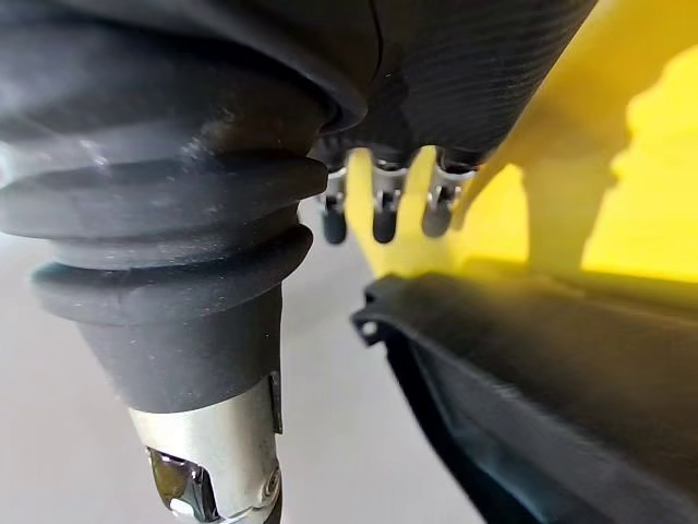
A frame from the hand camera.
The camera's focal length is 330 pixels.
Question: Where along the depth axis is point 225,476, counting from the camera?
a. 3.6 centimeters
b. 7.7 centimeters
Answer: b. 7.7 centimeters

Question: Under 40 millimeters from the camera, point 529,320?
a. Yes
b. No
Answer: b. No

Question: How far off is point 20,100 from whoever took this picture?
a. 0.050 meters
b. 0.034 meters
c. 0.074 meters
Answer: b. 0.034 meters

